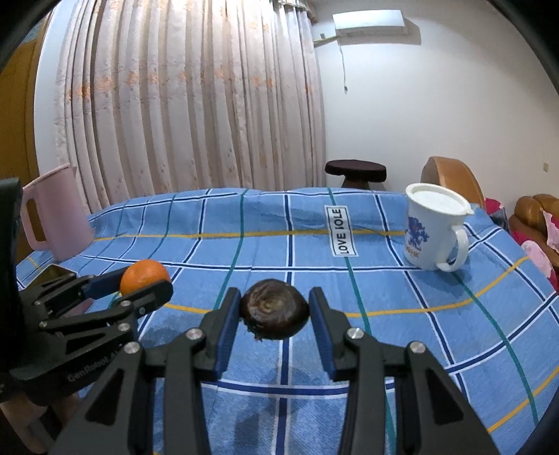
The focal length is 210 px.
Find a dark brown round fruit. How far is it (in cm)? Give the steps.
Pixel: (275, 309)
Edge pixels: (248, 330), (298, 290)
Size in the image = sqrt((298 - 248)^2 + (330 - 290)^2) = 64 px
True size ≈ 3.6 cm
Depth = focal length * true size / size in the image = 210 * 3.6 / 64 = 11.8 cm
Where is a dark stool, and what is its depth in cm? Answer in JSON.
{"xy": [356, 172], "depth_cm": 176.8}
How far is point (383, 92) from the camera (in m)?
1.66
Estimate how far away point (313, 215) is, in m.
0.33
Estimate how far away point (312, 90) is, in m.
1.89
